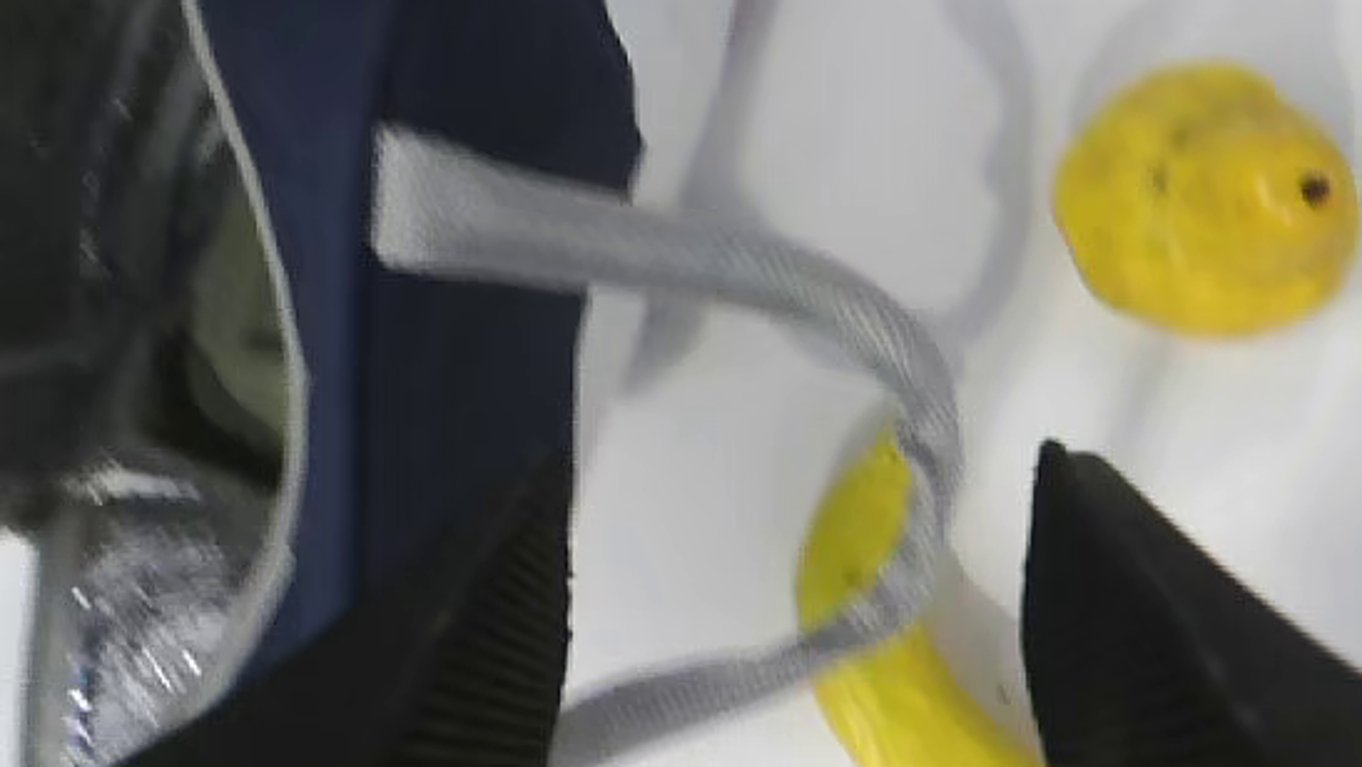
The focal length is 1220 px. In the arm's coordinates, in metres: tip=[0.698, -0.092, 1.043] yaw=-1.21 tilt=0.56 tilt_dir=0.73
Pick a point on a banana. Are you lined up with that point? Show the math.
Banana: at (922, 725)
Going straight down, the gripper lands at: (958, 443)
Offset right in the image ~ -0.007 m
Offset up in the image ~ -0.070 m
Image right, in the arm's axes = (cos(yaw), sin(yaw)) = (cos(-1.21), sin(-1.21)) = (0.353, -0.936)
Image up, in the arm's axes = (-sin(yaw), cos(yaw)) = (0.936, 0.353)
Move = offset right * image right + offset up * image up = -0.007 * (0.353, -0.936) + (-0.070) * (0.936, 0.353) = (-0.068, -0.018) m
Goal = tip + move = (0.698, -0.092) + (-0.068, -0.018) = (0.630, -0.110) m
Length of the move = sqrt((-0.068)**2 + (-0.018)**2) = 0.070 m
Lined up (within 0.02 m)? 0.070 >= 0.02, so no
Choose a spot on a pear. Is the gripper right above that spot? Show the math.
Pear: at (1206, 205)
Going straight down, the gripper lands at: (958, 443)
Offset right in the image ~ 0.061 m
Offset up in the image ~ 0.055 m
Image right, in the arm's axes = (cos(yaw), sin(yaw)) = (cos(-1.21), sin(-1.21)) = (0.353, -0.936)
Image up, in the arm's axes = (-sin(yaw), cos(yaw)) = (0.936, 0.353)
Move = offset right * image right + offset up * image up = 0.061 * (0.353, -0.936) + 0.055 * (0.936, 0.353) = (0.073, -0.038) m
Goal = tip + move = (0.698, -0.092) + (0.073, -0.038) = (0.771, -0.130) m
Length of the move = sqrt(0.073**2 + (-0.038)**2) = 0.082 m
Lined up (within 0.02 m)? 0.082 >= 0.02, so no
